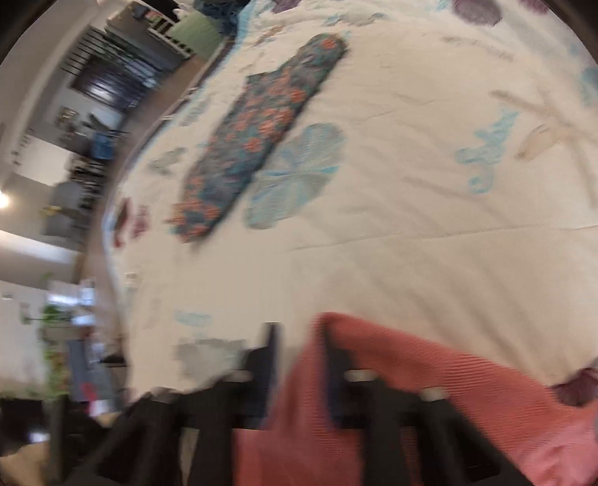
**Question:** Estimate how far from the lens the quilt at pixel (x=414, y=227) is.
1. 11.1cm
2. 3.9cm
3. 6.6cm
4. 18.8cm
**Answer:** 1

**Question:** Depth of the pink garment at pixel (x=475, y=399) from the viewer?
1. 10.2cm
2. 15.9cm
3. 6.6cm
**Answer:** 3

**Question:** Depth estimate for the surface at (x=456, y=433), please.
1. 4.3cm
2. 2.8cm
3. 6.6cm
**Answer:** 1

**Question:** How far off is the surface at (x=189, y=132) from whoever took this picture?
1. 100.7cm
2. 24.3cm
3. 49.5cm
4. 11.9cm
**Answer:** 3

**Question:** Of the surface at (x=270, y=225) and the surface at (x=495, y=263), which has the smaller depth?
1. the surface at (x=270, y=225)
2. the surface at (x=495, y=263)
**Answer:** 2

**Question:** From the camera, how far is the surface at (x=173, y=146)?
1. 34.0cm
2. 51.5cm
**Answer:** 2

